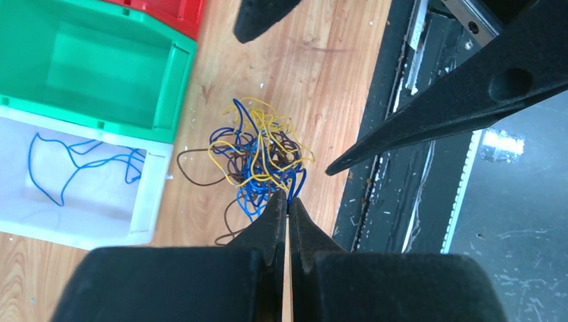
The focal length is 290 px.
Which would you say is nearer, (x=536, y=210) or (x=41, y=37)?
(x=41, y=37)

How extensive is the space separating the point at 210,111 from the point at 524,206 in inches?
17.80

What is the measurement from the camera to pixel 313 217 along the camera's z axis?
1.268ft

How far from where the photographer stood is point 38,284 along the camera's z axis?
0.36 meters

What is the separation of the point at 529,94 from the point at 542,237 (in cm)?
46.9

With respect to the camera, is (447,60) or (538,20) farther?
(447,60)

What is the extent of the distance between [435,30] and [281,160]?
0.885 feet

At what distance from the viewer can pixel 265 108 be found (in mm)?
371

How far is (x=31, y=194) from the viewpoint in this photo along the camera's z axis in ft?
1.14

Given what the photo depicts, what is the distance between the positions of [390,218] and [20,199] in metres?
0.46

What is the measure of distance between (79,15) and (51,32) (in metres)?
0.07

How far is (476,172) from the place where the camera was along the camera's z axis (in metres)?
0.40

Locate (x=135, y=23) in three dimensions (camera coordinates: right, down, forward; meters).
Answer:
(-0.153, -0.139, 0.285)

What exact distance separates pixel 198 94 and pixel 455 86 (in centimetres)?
33.1

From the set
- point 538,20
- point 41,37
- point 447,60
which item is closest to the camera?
point 538,20

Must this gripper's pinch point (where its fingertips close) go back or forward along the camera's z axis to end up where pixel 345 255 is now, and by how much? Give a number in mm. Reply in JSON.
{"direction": "back", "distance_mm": 115}

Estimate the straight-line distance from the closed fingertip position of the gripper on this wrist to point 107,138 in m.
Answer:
0.23

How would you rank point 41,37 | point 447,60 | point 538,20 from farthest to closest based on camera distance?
point 447,60 → point 41,37 → point 538,20

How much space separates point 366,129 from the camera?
38.9 centimetres

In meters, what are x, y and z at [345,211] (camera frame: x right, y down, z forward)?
(0.078, 0.065, 0.395)

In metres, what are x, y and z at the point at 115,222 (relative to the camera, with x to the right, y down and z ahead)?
(-0.210, 0.071, 0.348)

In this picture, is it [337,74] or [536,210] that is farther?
[536,210]

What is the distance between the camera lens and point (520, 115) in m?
0.40

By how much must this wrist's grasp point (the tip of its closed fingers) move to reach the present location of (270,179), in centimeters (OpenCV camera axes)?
(-2.2, 0.0, 19.9)

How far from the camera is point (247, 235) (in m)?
0.09

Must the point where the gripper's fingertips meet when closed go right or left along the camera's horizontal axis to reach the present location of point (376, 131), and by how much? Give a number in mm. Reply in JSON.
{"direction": "right", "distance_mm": 33}

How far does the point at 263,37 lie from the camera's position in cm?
36.5
